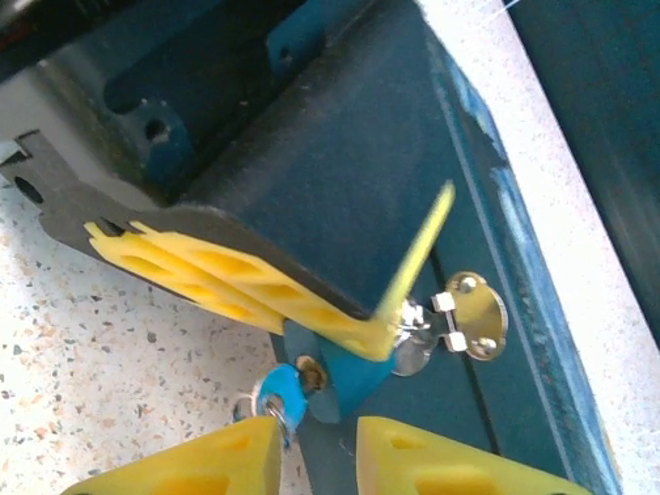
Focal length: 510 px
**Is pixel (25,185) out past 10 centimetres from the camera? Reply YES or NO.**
NO

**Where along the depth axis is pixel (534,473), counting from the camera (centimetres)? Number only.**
7.0

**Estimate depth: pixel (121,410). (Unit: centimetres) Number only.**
15.9

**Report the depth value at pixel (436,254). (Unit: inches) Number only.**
5.4

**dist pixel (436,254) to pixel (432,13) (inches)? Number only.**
13.8

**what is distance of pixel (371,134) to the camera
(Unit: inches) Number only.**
3.2

